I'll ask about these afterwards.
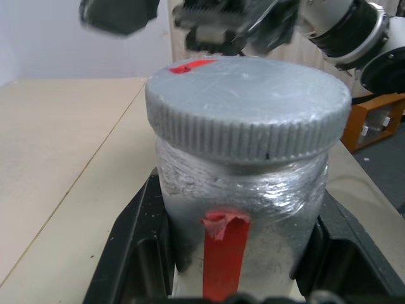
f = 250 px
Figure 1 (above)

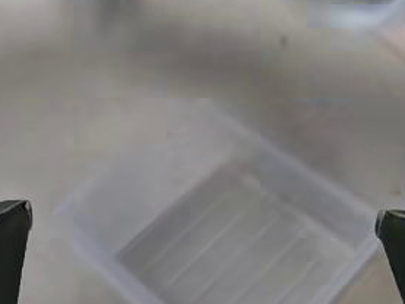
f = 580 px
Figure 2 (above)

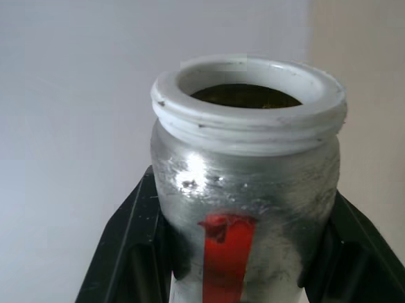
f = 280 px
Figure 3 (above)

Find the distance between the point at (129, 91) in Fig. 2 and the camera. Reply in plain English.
It's about 334 millimeters away.
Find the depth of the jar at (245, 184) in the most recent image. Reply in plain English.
It's about 53 millimeters away.
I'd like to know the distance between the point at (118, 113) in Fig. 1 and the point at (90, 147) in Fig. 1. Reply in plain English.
Roughly 127 millimeters in a straight line.
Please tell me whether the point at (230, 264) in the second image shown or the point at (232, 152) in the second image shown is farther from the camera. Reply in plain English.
The point at (232, 152) in the second image shown is farther.
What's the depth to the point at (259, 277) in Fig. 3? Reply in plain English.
The camera is 63 millimeters from the point at (259, 277) in Fig. 3.
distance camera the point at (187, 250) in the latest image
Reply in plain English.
It's 63 millimeters away.
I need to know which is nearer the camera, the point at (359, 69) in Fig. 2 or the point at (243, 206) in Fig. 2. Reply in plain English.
the point at (243, 206) in Fig. 2
